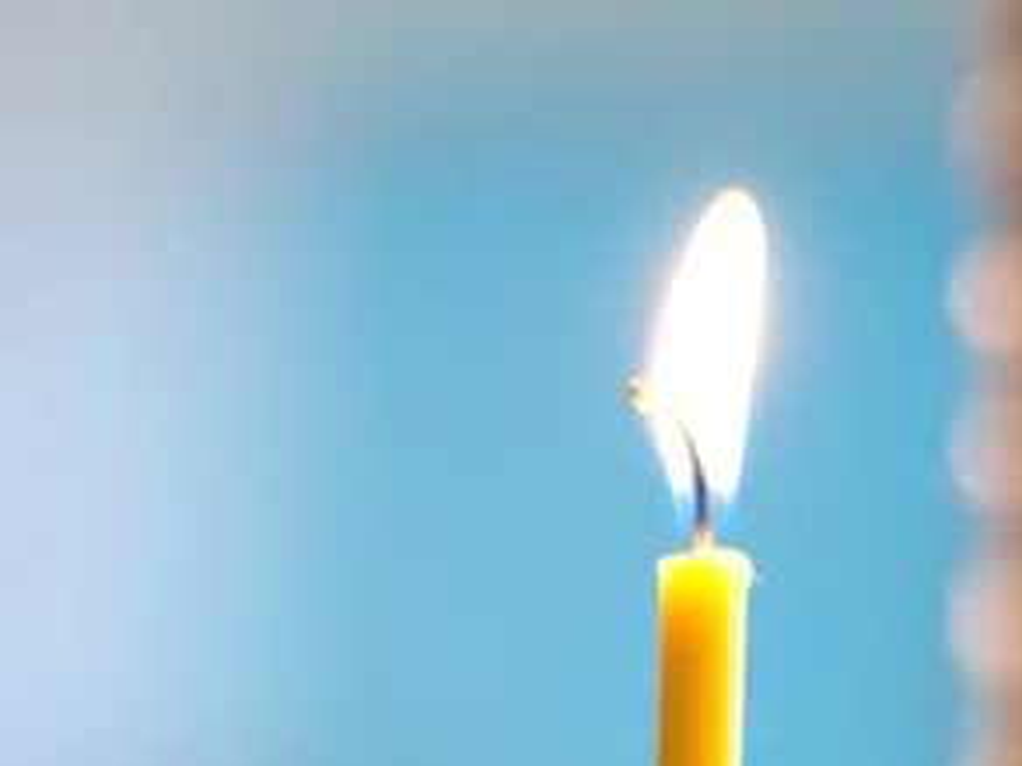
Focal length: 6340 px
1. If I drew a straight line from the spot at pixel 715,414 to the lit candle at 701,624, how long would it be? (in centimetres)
2.9 cm
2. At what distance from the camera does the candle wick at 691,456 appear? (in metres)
0.469 m
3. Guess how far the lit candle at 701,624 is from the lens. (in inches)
17.9 in
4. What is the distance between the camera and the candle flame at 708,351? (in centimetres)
48.0 cm
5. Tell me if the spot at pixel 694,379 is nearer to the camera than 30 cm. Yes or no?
No
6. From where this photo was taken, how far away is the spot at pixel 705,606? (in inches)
17.9 in
